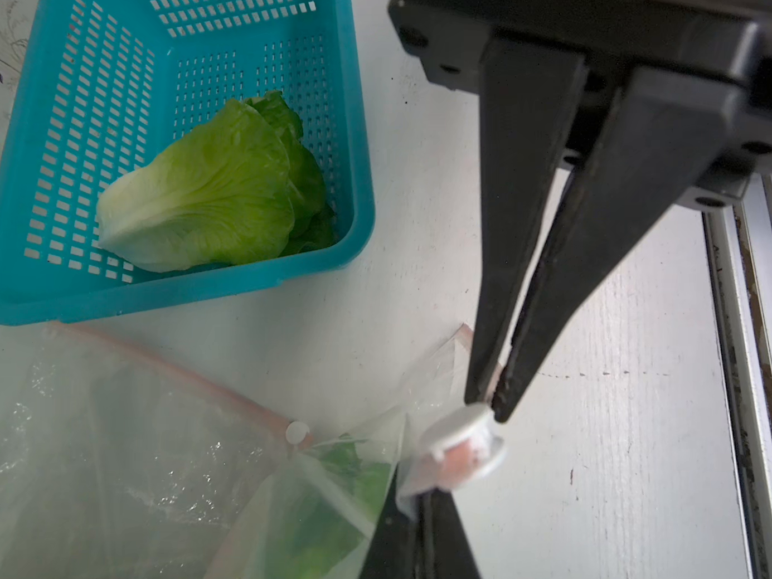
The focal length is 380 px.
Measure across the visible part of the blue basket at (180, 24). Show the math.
Real size ≈ 26.8 cm
Edge pixels: (9, 129), (364, 129)
Apparent size = 364 - 9 = 355 px
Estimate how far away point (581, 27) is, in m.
0.07
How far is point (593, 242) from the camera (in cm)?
8.2
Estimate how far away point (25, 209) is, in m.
0.27
